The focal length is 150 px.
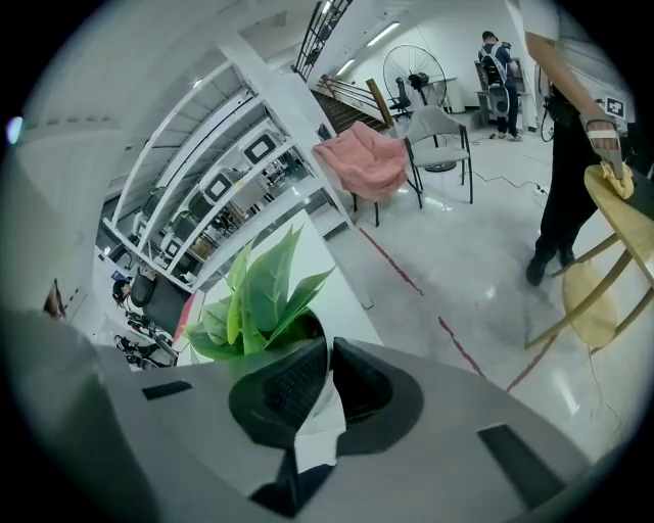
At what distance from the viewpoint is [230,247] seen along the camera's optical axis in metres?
1.60

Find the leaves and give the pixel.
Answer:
(255, 296)

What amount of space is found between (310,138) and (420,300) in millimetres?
1760

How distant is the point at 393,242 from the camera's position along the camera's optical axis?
124.5cm

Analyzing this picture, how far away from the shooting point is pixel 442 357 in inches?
24.64

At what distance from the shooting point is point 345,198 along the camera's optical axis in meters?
1.94

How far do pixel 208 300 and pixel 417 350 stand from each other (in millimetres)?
1092

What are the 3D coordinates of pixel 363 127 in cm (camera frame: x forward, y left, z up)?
(133.7, -36.3, 149.0)

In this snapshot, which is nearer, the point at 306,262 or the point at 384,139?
the point at 306,262

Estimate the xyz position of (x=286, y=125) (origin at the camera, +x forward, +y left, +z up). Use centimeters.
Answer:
(108.1, 39.1, 124.5)

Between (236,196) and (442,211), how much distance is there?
3.14m

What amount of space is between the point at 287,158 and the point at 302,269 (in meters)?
5.88

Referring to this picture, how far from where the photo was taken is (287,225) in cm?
55.4

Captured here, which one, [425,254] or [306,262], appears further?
[425,254]

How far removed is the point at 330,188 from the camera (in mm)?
1328

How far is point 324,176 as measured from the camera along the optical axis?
4.089ft

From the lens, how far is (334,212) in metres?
1.77

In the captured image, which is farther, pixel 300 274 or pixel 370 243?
pixel 370 243

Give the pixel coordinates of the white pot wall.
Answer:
[319, 434]
